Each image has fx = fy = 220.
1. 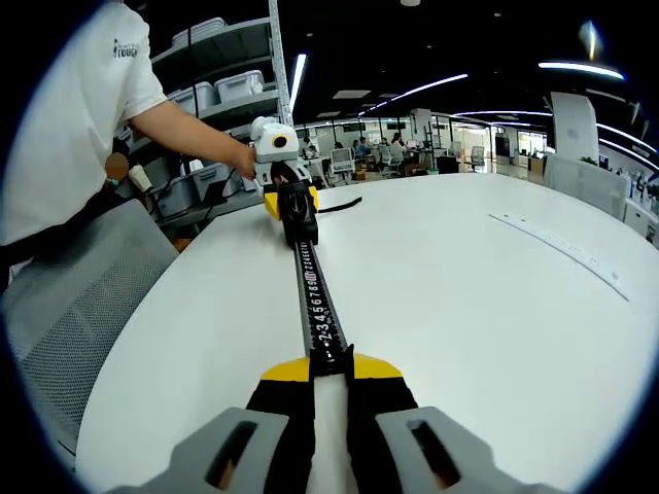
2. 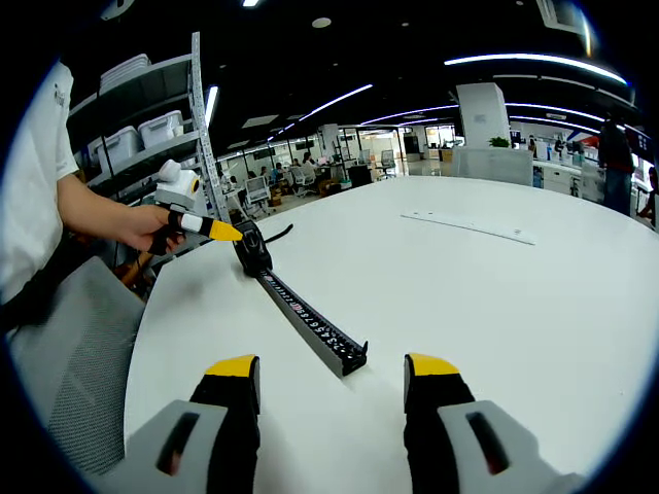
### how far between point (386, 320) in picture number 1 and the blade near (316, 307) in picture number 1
Around 5.3 centimeters.

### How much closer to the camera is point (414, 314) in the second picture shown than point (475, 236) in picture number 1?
4.9 centimeters.

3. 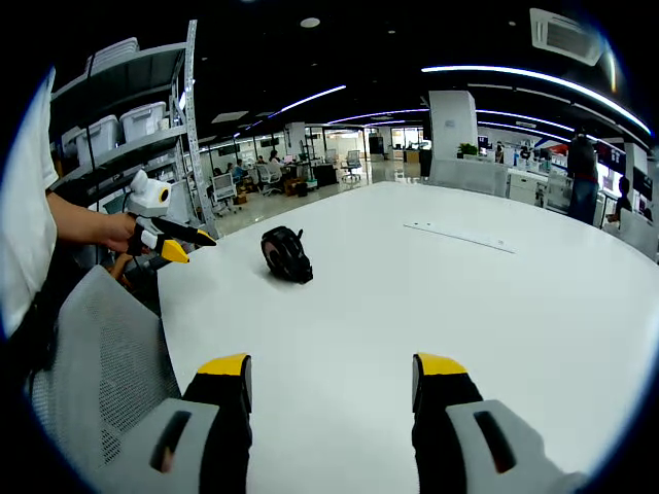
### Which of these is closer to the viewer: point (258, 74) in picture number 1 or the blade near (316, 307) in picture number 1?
The blade near (316, 307) in picture number 1.

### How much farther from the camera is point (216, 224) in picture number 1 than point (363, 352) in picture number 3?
29.1 centimeters.

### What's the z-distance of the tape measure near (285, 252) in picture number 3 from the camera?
Around 34.8 centimeters.

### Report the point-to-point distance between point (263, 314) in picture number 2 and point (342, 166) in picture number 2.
Around 489.2 centimeters.

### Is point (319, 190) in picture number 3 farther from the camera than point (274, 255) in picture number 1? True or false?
True.

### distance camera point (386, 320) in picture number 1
Around 15.2 centimeters.

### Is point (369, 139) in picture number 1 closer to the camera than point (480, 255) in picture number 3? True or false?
False.

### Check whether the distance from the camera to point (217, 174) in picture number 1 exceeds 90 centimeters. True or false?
True.

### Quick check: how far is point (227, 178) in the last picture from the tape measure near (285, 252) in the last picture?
Around 435.2 centimeters.

